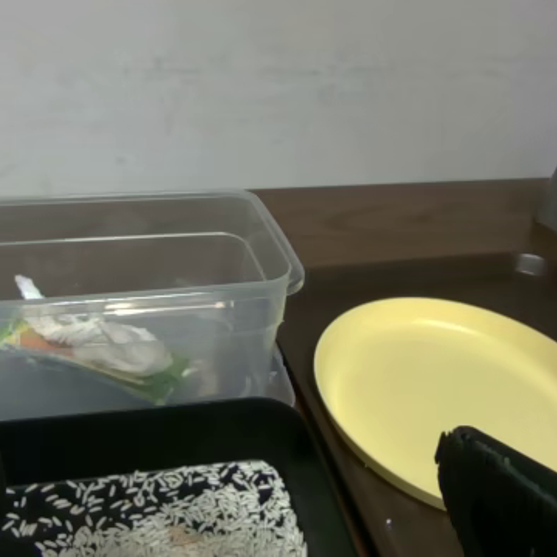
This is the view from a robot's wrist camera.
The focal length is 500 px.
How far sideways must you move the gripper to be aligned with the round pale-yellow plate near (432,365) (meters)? Right: 0.151 m
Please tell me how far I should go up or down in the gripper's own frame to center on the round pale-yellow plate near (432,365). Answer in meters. Down: 0.137 m
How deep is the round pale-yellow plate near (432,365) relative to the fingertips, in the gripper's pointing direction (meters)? 0.219 m
